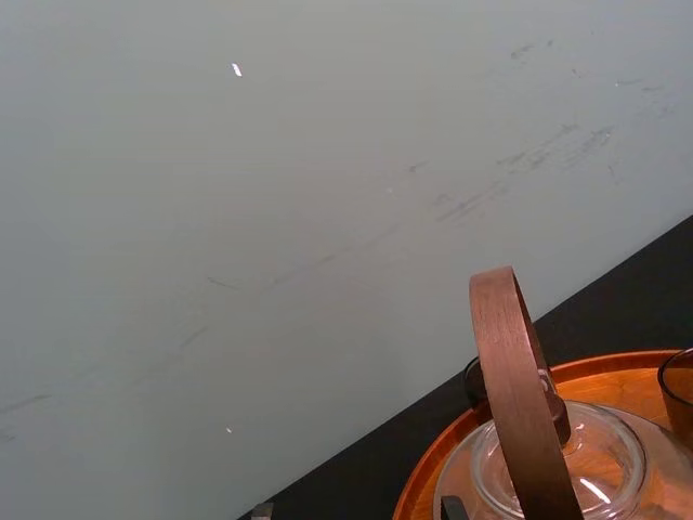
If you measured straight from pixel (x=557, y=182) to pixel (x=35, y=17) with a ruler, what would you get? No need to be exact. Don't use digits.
forty-nine centimetres
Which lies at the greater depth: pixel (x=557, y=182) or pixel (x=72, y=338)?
pixel (x=557, y=182)
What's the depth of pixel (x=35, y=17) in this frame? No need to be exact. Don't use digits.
thirty-one centimetres
